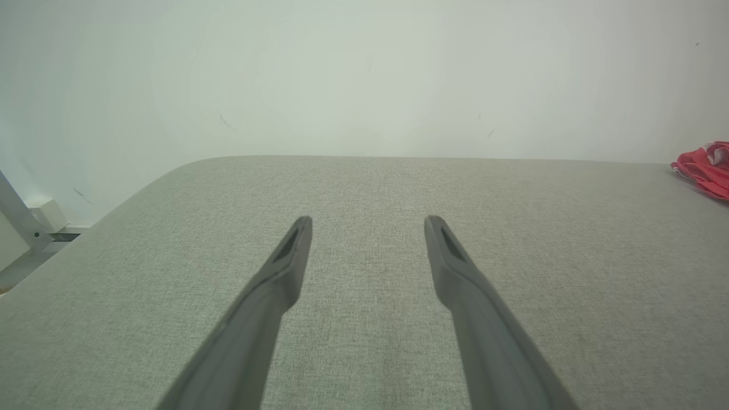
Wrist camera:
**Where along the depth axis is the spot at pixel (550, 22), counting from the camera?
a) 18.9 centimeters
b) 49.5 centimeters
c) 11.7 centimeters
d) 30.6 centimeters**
b

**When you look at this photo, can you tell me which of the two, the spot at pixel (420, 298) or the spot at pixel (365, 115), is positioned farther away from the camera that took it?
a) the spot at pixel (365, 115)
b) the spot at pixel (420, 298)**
a

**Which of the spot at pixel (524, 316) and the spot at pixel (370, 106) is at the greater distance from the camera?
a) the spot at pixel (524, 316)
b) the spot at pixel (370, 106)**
b

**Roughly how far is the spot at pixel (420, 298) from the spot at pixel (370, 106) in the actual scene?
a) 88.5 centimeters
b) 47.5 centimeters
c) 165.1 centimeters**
b

